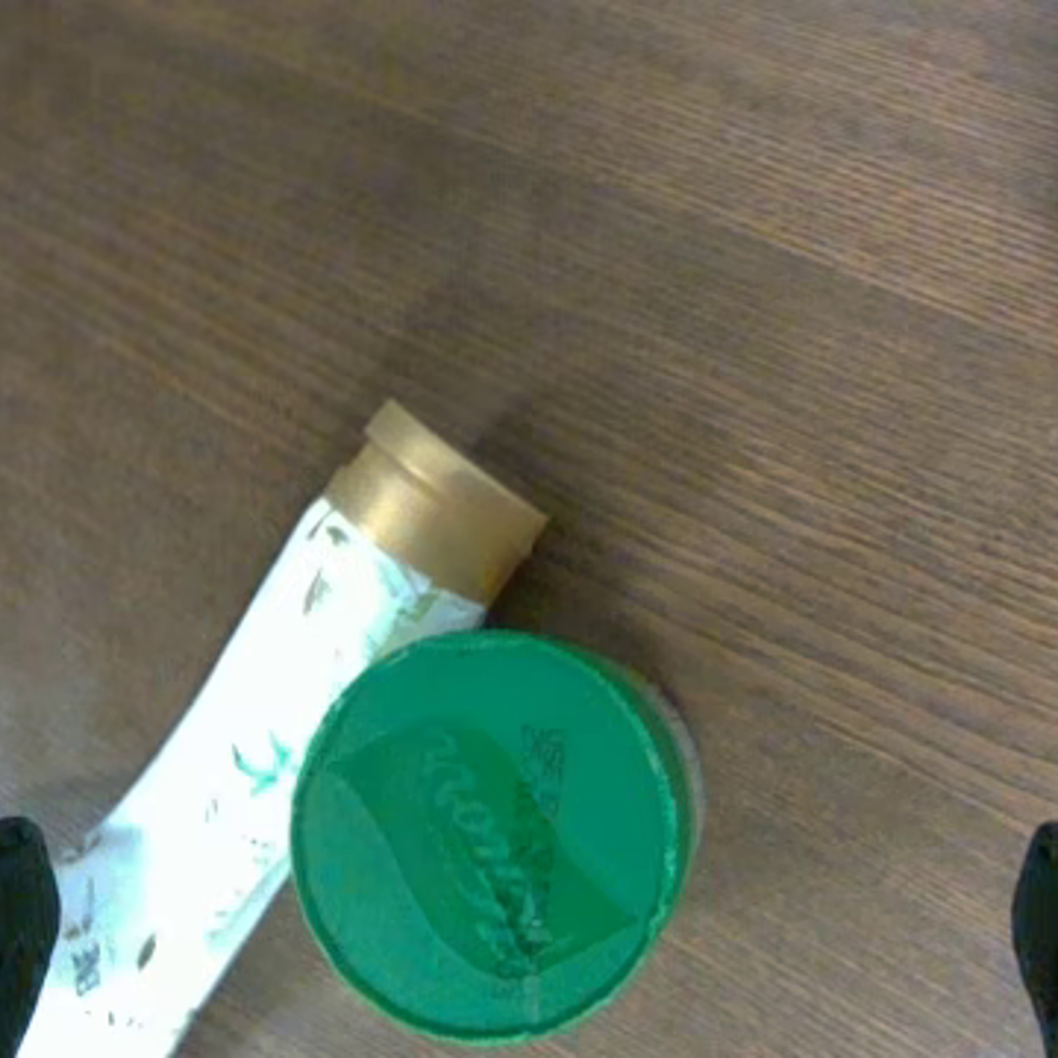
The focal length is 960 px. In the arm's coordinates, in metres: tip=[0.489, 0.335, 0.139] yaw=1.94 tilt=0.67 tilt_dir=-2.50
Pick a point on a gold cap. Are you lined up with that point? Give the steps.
Gold cap: pixel (409, 489)
Spot straight below the gripper: (600, 825)
Error right in the picture ~ -0.045 m
Error up in the picture ~ 0.066 m
Picture right, in the arm's axes = (cos(yaw), sin(yaw)) = (cos(1.94), sin(1.94)) = (-0.361, 0.933)
Picture up, in the arm's axes = (-sin(yaw), cos(yaw)) = (-0.933, -0.361)
Move = error right * picture right + error up * picture up = -0.045 * (-0.361, 0.933) + 0.066 * (-0.933, -0.361) = (-0.045, -0.066) m
Target = tip + move = (0.489, 0.335) + (-0.045, -0.066) = (0.444, 0.269) m
Length of the move = sqrt((-0.045)**2 + (-0.066)**2) = 0.080 m
Lined up (within 0.02 m)? 0.080 >= 0.02, so no
